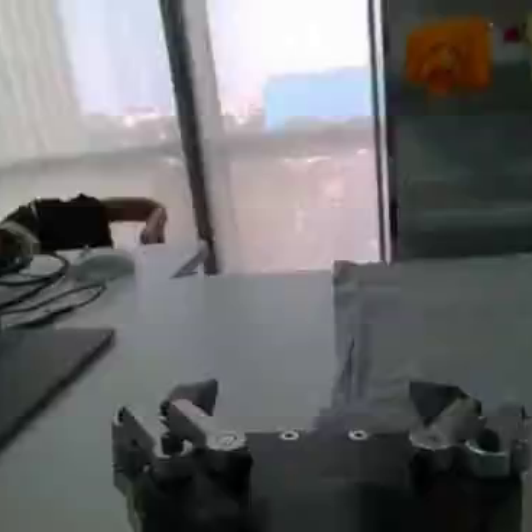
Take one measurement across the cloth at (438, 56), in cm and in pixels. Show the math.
Actual size ≈ 17.5 cm
Endpoints: (407, 58), (489, 54)
Apparent size = √((489 - 407)² + (58 - 54)²) = 82 px
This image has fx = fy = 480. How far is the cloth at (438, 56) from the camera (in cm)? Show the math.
Distance = focal length · actual size / apparent size = 480 · 17.5 / 82 = 102.4 cm
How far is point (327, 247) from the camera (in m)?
1.85
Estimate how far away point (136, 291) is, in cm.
67.6
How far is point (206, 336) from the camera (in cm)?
51.1
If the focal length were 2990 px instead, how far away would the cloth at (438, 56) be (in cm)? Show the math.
Distance = focal length · actual size / apparent size = 2990 · 17.5 / 82 = 638.1 cm
